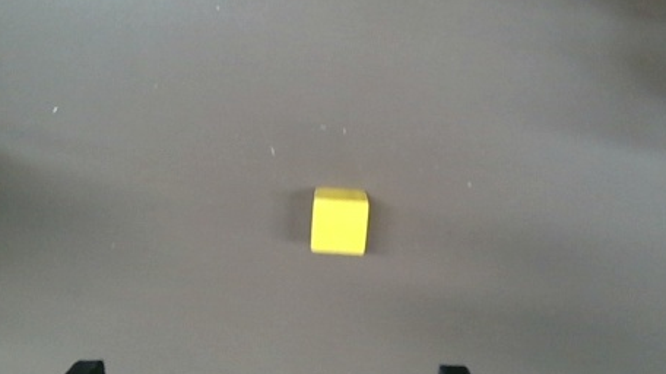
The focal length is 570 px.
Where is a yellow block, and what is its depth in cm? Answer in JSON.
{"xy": [342, 208], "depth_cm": 51.4}
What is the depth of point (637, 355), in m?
0.57
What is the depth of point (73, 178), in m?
0.57
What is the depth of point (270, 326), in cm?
58.8
